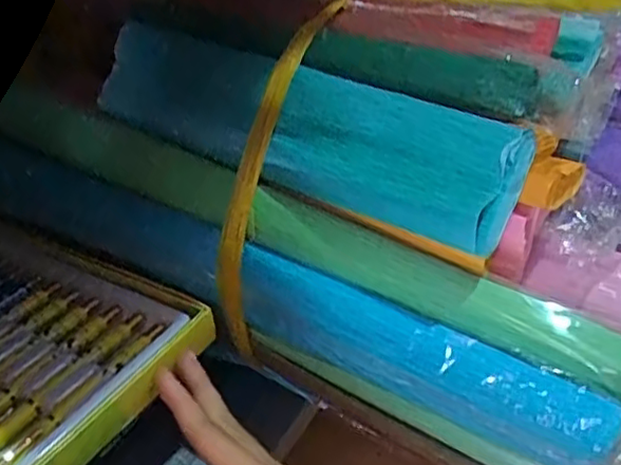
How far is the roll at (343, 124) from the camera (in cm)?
34.4
